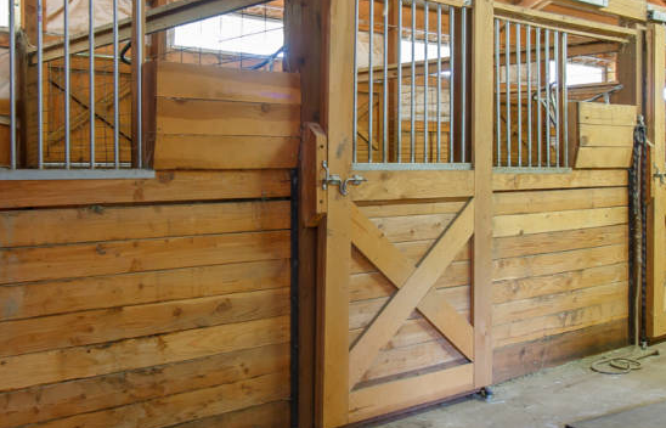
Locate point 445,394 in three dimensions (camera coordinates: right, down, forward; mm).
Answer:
(568, 918, 3899)

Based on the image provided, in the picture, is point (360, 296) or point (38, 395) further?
point (360, 296)

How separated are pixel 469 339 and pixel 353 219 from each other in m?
1.10

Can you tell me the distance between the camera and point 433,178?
12.3ft

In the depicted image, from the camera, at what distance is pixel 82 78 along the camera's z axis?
609 centimetres

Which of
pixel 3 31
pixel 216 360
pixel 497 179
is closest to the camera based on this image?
pixel 216 360

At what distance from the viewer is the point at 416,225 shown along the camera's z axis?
146 inches

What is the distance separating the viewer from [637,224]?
5.11m

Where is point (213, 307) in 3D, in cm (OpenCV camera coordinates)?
(-48, 37, 300)

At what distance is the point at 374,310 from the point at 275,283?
0.58 meters

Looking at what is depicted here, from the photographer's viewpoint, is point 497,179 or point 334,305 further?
point 497,179

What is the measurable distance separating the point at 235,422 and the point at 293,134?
4.03 ft

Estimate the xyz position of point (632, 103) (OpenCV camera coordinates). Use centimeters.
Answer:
(201, -75, 510)

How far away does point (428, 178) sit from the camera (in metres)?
3.73

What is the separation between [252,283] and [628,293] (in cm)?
308

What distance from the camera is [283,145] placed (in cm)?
319

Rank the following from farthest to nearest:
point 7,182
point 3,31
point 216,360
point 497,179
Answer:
point 3,31 → point 497,179 → point 216,360 → point 7,182

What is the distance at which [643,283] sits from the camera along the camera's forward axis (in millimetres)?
5184

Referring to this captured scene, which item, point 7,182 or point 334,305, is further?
point 334,305

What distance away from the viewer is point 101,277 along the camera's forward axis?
2.67 meters

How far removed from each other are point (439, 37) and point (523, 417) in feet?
6.35

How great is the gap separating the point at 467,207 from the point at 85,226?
2.05m

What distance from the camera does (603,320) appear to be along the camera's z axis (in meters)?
4.97
